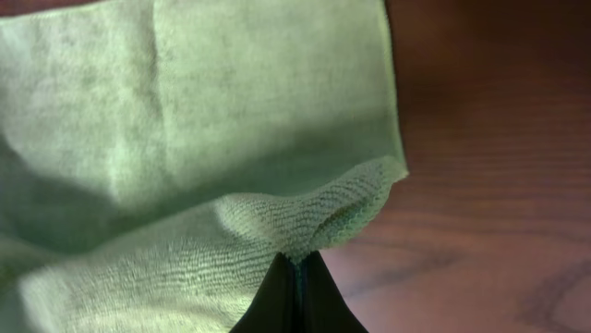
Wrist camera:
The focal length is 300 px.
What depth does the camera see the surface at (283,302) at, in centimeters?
6.6 cm

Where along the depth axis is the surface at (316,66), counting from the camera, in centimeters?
19.1 cm

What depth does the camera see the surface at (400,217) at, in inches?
7.3 in

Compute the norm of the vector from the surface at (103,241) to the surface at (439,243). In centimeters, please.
22.2 cm

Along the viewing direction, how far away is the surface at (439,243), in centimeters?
18.2 cm

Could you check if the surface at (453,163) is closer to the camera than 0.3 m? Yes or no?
Yes

